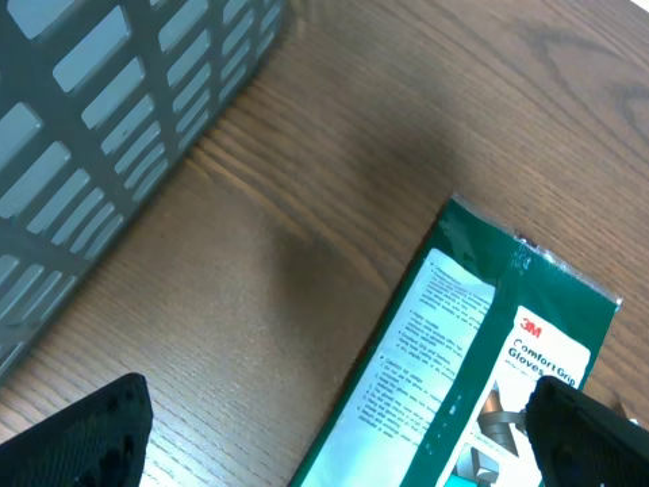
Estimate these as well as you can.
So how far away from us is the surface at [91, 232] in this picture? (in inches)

The surface at [91, 232] sits about 7.8 inches away.

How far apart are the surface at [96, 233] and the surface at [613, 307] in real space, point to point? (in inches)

My estimate is 12.8 inches.

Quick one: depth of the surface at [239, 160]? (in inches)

Roughly 11.6 inches from the viewpoint.

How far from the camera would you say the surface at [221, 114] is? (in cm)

29.9 centimetres.

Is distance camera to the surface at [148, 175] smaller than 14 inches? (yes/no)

Yes

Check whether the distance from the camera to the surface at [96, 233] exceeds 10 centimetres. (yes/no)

Yes

